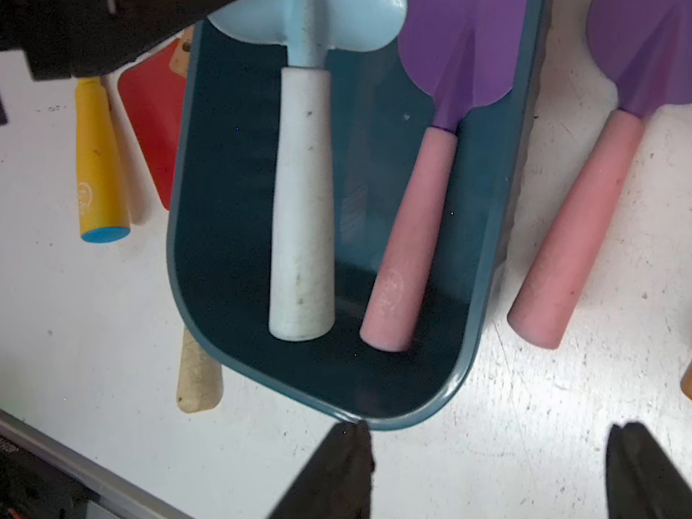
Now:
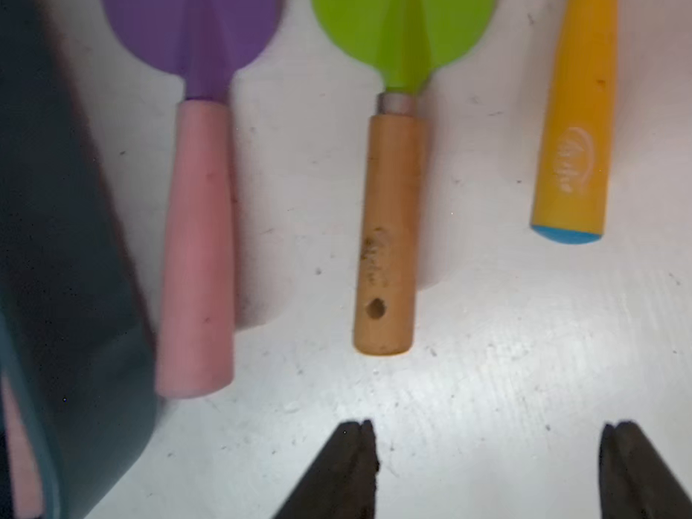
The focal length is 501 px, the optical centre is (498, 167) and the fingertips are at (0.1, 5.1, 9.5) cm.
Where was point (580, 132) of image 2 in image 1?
out of view
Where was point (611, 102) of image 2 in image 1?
out of view
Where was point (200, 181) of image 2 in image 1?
[610, 182]
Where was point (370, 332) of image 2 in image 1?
out of view
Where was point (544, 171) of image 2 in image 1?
out of view
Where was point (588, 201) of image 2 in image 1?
out of view
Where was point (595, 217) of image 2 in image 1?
out of view
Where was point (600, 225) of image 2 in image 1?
out of view
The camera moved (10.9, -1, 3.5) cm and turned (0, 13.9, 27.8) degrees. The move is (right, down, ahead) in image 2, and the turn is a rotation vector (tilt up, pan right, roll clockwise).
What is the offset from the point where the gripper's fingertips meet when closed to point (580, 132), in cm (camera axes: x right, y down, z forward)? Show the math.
Match in image 1: out of view, so can't triangulate
Estimated depth ≈ 17.3 cm
Right of the camera = (x − centre x) × depth ÷ focal length = (580 − 498) × 17.3 ÷ 501 = 2.8 cm
Down from the camera = (y − centre y) × depth ÷ focal length = (132 − 167) × 17.3 ÷ 501 = -1.2 cm
Offset = (right, down, depth) − fingertips = (2.8, -1.2, 17.3) − (0.1, 5.1, 9.5) = (2.7, -6.3, 7.8) cm
If I closed now, would that point be between the fingertips? no
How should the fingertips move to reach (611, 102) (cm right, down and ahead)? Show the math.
Match in image 1: out of view, so can't triangulate
Estimated depth ≈ 17.8 cm
Right of the camera ≈ 4.0 cm
Down from the camera ≈ -2.1 cm
Offset = (right, down, depth) − fingertips = (4.0, -2.1, 17.8) − (0.1, 5.1, 9.5) = (3.9, -7.2, 8.3) cm
If I closed now, would that point be between the fingertips? no
